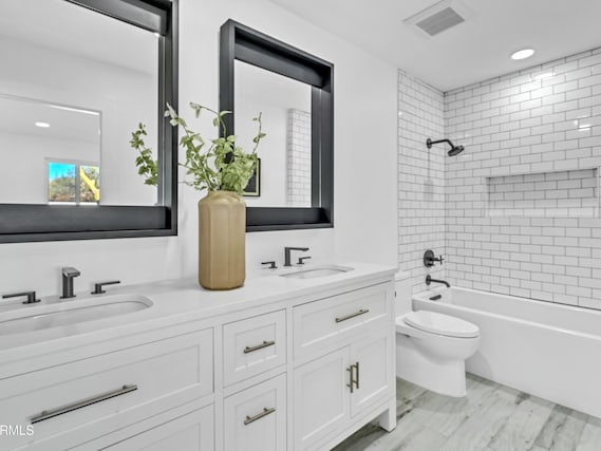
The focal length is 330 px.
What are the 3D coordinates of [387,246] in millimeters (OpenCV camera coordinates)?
(701, 172, 2658)

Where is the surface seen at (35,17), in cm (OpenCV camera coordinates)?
(-98, -77, 119)

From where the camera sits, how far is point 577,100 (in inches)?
101

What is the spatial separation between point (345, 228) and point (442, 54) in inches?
62.0

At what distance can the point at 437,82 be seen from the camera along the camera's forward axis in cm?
309

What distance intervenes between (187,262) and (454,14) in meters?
2.16

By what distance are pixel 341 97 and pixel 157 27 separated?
124 cm

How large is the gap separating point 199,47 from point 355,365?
1746mm

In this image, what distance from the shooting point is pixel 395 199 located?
2.75 m

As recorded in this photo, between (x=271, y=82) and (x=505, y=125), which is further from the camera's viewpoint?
(x=505, y=125)

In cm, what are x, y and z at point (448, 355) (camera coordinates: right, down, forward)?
(99, 87, 220)

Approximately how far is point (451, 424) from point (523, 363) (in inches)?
31.6

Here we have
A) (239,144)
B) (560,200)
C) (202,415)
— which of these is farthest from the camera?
(560,200)

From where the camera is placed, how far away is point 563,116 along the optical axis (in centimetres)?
262

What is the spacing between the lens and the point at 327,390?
1492mm

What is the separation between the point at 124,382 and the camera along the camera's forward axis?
0.89 metres

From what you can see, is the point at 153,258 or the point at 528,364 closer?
the point at 153,258

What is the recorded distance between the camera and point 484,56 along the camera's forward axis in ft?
8.50

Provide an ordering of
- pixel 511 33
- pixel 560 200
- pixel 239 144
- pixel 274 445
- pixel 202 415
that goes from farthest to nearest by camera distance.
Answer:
pixel 560 200, pixel 511 33, pixel 239 144, pixel 274 445, pixel 202 415

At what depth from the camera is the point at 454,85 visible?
3.15 m

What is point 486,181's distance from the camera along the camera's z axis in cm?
308

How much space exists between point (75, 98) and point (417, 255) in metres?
2.73
